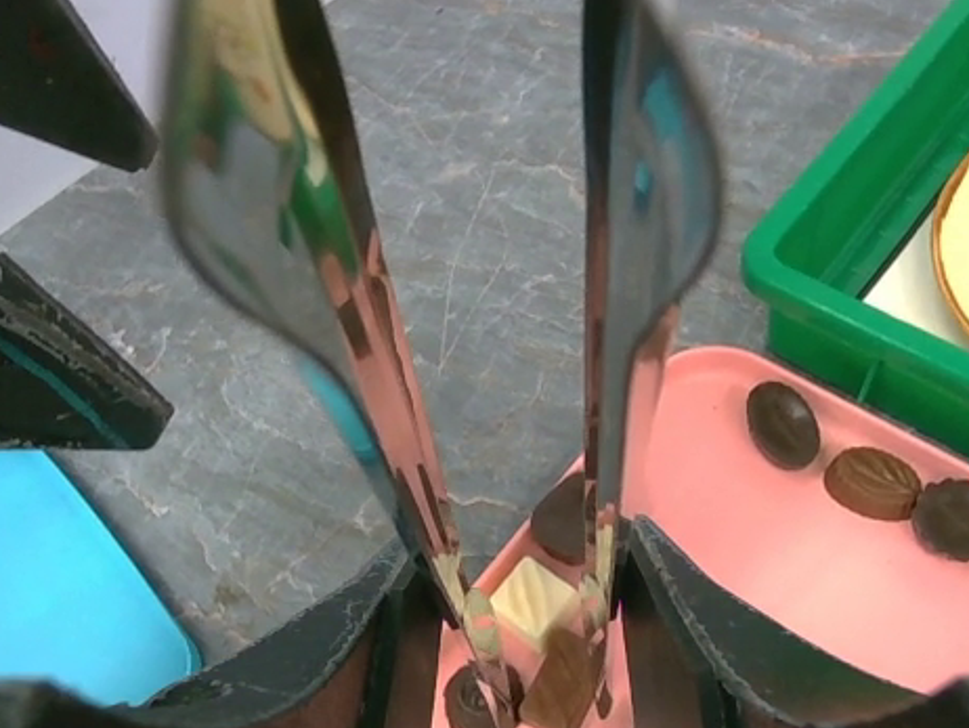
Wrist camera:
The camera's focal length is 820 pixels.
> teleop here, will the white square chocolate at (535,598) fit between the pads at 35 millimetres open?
Yes.
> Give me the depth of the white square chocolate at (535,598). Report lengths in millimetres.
293 millimetres.
